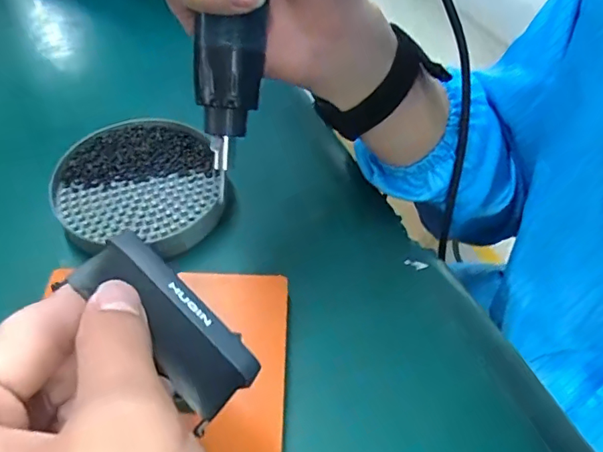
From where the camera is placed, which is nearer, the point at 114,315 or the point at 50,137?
the point at 114,315

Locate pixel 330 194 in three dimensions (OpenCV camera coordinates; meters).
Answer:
(0.022, -0.024, 0.375)

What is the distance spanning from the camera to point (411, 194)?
347 millimetres

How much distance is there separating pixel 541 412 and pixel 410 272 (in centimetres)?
10.8

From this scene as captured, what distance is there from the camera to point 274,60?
24.6cm

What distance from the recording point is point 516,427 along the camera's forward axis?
0.27 meters

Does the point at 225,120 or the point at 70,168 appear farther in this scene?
the point at 70,168

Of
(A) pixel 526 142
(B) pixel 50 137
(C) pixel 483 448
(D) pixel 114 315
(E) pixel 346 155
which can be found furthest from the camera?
(B) pixel 50 137

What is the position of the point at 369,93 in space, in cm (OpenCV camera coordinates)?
(3.8, -7.4, 28.0)

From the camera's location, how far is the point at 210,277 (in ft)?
0.98

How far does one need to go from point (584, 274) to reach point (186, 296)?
0.763 feet

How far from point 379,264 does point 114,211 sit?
7.14 inches

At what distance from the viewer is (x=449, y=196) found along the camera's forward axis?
0.34 metres

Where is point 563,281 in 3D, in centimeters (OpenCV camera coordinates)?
(15.7, 3.3, 29.9)

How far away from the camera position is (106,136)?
0.36m

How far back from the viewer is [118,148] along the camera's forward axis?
361 mm

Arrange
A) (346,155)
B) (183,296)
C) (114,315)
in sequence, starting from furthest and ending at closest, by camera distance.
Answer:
(346,155) → (183,296) → (114,315)

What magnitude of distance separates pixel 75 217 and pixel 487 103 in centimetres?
28.7

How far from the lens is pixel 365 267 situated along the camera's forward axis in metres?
0.34

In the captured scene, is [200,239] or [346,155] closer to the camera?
[200,239]

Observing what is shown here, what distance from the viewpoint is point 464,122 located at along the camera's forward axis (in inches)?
12.85

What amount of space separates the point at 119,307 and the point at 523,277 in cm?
25.5
